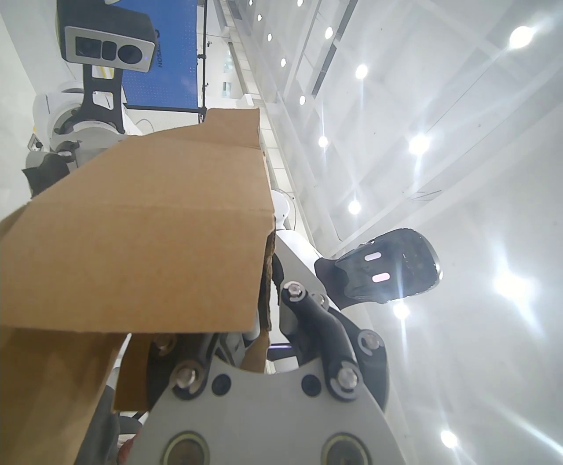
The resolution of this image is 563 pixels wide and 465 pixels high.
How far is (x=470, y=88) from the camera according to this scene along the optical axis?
2.589 metres

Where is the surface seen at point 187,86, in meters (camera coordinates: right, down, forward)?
(-1.075, -1.982, 2.687)

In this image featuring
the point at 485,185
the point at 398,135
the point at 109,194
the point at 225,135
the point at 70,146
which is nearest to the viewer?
the point at 109,194

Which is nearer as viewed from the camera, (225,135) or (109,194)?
(109,194)

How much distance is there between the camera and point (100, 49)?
0.456 feet

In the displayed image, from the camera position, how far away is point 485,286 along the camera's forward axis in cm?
261.2

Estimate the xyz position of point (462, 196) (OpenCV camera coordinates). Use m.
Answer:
(2.719, -0.561, 2.820)

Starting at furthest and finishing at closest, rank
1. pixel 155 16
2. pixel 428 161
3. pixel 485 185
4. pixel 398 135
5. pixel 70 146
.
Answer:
pixel 398 135, pixel 428 161, pixel 485 185, pixel 155 16, pixel 70 146

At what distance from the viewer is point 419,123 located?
3278 millimetres

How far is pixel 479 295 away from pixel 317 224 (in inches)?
131.73

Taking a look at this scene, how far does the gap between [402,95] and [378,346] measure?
470.8 centimetres

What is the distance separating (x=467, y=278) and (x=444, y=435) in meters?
2.668

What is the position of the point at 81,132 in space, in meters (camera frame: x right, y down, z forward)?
(-0.164, -0.090, 0.172)

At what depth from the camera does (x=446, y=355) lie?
310.1cm

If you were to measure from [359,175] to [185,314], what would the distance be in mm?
4838

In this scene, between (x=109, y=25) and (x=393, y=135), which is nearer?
(x=109, y=25)

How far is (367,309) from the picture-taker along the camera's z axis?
13.813 ft

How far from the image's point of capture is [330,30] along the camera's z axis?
4.125 meters

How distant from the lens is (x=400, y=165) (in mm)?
3658

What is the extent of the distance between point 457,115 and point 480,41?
942mm

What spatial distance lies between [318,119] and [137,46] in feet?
18.797

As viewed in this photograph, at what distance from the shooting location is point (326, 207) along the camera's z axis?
5111 millimetres

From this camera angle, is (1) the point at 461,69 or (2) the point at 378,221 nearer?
(1) the point at 461,69
